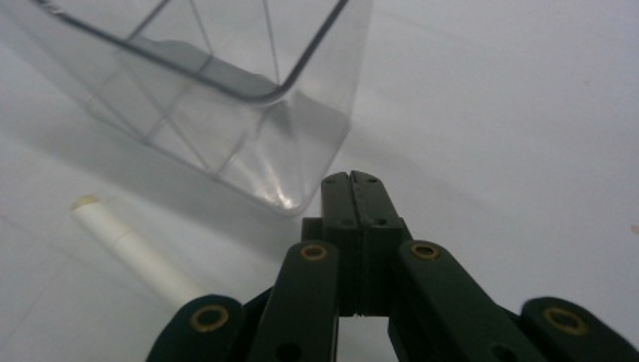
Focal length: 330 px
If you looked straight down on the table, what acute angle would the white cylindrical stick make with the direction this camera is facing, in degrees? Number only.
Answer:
53
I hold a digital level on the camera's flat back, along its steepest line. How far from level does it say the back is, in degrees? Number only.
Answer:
22
